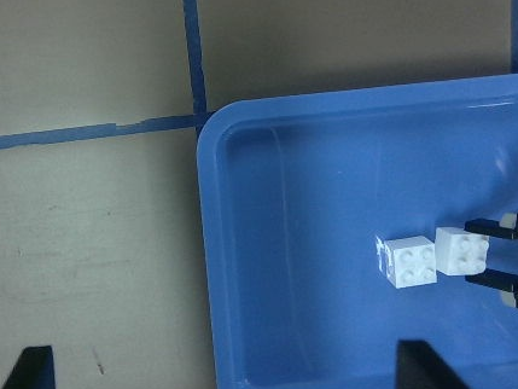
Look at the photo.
The gap between the jaw tips and the tray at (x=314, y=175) is about 11.4 inches.
